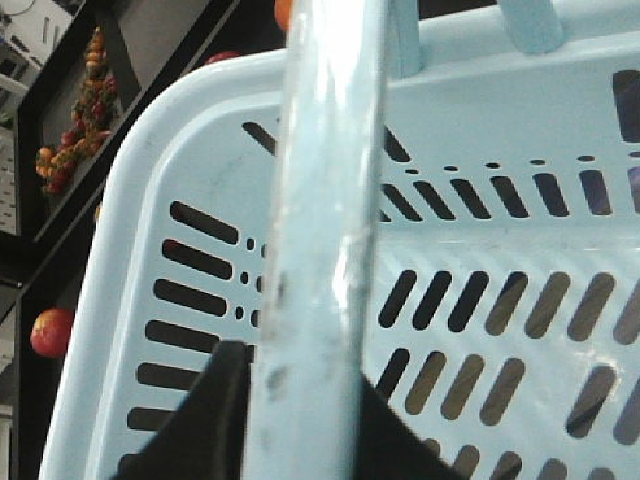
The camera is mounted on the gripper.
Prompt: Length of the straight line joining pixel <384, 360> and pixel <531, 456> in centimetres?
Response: Pixel <384, 360> and pixel <531, 456> are 7.8 cm apart.

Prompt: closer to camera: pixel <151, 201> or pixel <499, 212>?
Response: Of pixel <151, 201> and pixel <499, 212>, the camera is closer to pixel <151, 201>.

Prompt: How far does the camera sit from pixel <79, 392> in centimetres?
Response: The distance between the lens and pixel <79, 392> is 22.9 cm.

